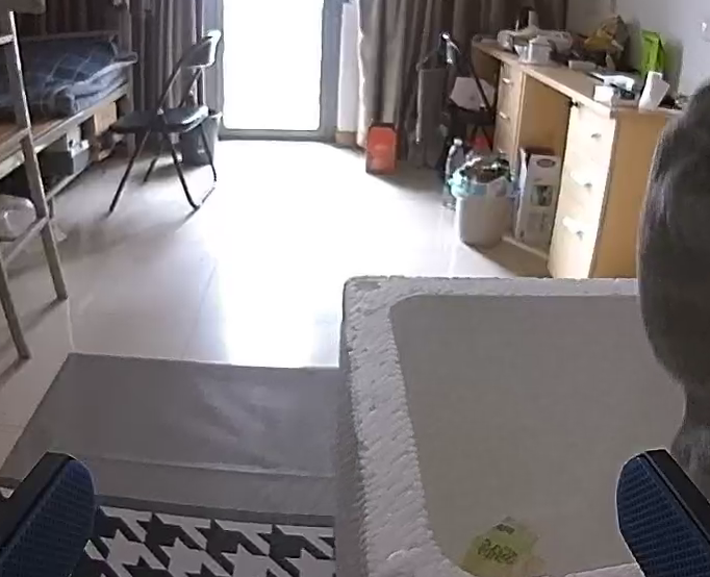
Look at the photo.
1. Depth reading at the black-and-white houndstooth mat @ x=202, y=575? Roughly is fine.
1 ft.
2. How far back from the lens is the small yellow-green packet @ x=501, y=550? Roughly is fine.
1 ft.
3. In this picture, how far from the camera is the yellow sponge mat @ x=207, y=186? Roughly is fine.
I can't see the yellow sponge mat here.
